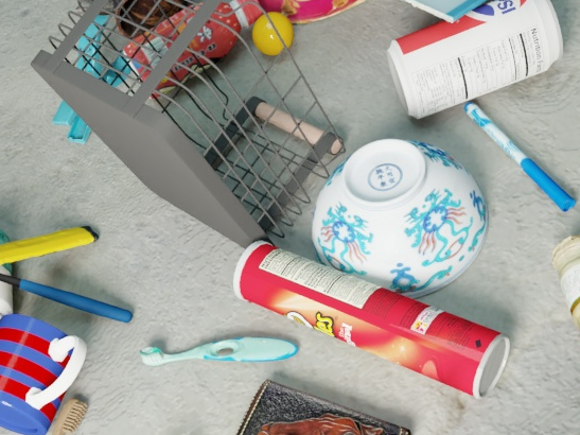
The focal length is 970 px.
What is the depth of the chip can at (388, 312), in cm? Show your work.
Opposite edges: (238, 265), (503, 371)
Physical size parallel to the image plane ≈ 21.8 cm
Apparent size = √((503 - 238)² + (371 - 265)²) = 285 px
Distance = focal length × physical size / apparent size = 970 × 21.8 / 285 = 74.2 cm
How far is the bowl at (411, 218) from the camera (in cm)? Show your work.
Opposite edges: (312, 217), (488, 217)
Physical size parallel to the image plane ≈ 14.0 cm
Apparent size = 488 - 312 = 176 px
Distance = focal length × physical size / apparent size = 970 × 14.0 / 176 = 77.2 cm
